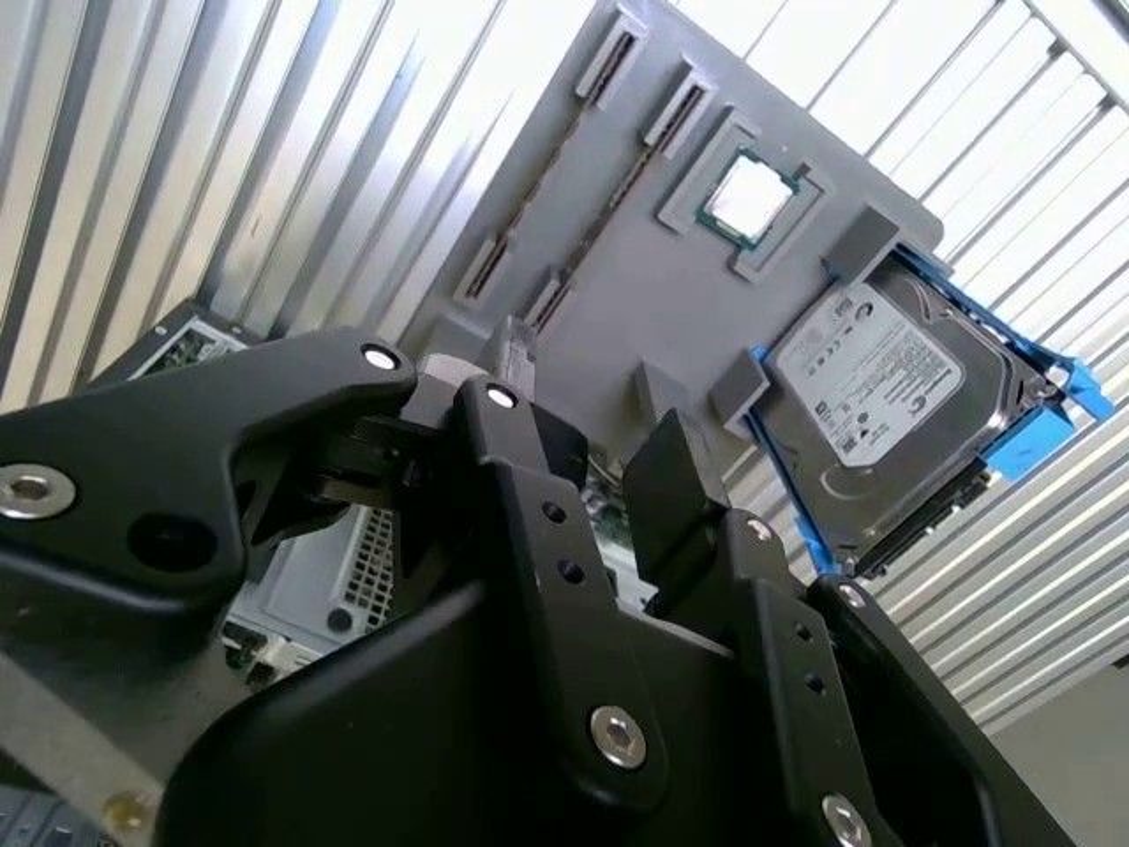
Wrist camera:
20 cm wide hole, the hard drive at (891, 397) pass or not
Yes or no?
Yes
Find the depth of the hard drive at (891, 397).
Roughly 28.6 cm
